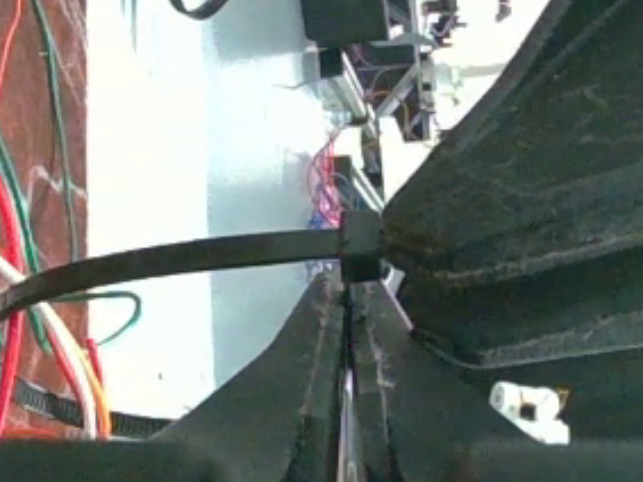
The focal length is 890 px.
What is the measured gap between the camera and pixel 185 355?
1.367 ft

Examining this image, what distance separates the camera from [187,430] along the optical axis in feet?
0.27

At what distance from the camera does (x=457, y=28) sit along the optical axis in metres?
3.53

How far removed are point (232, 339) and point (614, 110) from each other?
1.303ft

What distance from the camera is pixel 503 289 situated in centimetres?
10.4

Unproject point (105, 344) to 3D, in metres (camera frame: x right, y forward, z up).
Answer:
(-0.082, 0.344, -0.039)

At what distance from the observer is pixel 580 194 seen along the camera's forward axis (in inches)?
4.06

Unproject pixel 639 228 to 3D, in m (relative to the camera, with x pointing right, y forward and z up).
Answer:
(0.036, 0.098, 0.001)

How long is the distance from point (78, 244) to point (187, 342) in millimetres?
105

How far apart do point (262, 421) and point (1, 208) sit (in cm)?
20.6

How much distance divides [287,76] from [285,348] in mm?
618

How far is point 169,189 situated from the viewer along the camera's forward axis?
16.60 inches

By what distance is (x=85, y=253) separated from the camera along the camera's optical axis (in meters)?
0.33

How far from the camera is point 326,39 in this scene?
80.2 centimetres

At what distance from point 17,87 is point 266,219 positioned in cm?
30.6

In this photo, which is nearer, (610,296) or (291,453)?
(291,453)

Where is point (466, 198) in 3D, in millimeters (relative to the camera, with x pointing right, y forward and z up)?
(18, 109, 5)

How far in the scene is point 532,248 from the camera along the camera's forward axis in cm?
10.3

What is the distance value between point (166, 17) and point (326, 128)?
40.0cm
